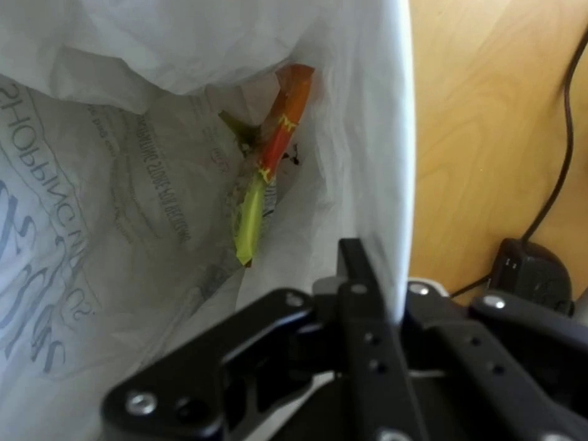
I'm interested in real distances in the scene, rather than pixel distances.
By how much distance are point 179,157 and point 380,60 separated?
265 millimetres

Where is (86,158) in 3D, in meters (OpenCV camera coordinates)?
(-0.133, -0.040, 0.289)

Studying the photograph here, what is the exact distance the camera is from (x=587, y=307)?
45.7 centimetres

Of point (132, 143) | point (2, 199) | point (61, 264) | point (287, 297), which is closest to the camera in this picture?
point (287, 297)

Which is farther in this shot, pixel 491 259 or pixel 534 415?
pixel 491 259

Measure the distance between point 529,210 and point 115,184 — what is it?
1.199 ft

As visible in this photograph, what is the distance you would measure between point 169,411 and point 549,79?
43.4cm

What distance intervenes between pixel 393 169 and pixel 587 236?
1.317ft

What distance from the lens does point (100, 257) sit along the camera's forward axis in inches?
12.01

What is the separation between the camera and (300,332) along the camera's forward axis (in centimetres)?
11.8

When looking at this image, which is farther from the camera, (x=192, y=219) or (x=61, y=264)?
(x=192, y=219)

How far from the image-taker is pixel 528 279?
0.407 metres

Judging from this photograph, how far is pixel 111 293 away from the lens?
0.308 m

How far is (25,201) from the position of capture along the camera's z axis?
24.1 centimetres

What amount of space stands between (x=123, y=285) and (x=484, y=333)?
10.70 inches

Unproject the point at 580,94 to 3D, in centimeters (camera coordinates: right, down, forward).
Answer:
(24.9, -10.9, 40.8)

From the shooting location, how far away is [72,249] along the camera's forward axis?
275 millimetres

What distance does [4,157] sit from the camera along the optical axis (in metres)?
0.230

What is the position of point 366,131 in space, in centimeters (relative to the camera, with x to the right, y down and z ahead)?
(2.2, -2.7, 14.0)

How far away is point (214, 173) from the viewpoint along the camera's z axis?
1.226 feet

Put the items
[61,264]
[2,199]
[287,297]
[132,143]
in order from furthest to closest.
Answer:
1. [132,143]
2. [61,264]
3. [2,199]
4. [287,297]

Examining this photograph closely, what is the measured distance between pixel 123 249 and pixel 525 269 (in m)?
0.334

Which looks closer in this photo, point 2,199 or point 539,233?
point 2,199
